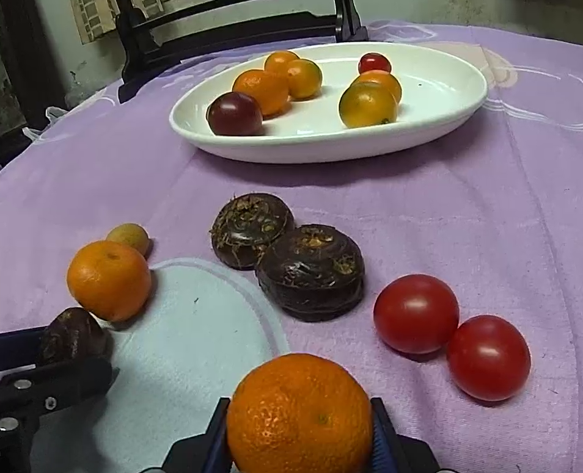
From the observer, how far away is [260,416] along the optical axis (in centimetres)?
8.8

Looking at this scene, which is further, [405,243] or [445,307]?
[405,243]

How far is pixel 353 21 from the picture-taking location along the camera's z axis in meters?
0.442

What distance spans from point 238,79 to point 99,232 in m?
0.165

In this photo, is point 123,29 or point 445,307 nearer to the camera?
point 445,307

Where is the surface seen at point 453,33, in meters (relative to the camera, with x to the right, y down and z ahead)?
(0.219, -0.299, 0.441)

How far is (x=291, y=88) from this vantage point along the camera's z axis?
0.316 meters

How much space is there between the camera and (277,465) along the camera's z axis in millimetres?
81

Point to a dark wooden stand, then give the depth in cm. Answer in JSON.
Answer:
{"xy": [233, 28], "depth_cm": 49.6}

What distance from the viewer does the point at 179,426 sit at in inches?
5.02

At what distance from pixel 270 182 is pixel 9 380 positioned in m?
0.184

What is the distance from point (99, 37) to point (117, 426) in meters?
1.288

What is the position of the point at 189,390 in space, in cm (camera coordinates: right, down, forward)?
(-4.2, 6.1, 13.9)

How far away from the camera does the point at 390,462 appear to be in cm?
7.7

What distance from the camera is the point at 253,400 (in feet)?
0.306

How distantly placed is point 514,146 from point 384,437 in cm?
22.5

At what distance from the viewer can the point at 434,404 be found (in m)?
0.115

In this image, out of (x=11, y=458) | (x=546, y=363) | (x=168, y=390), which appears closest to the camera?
(x=11, y=458)
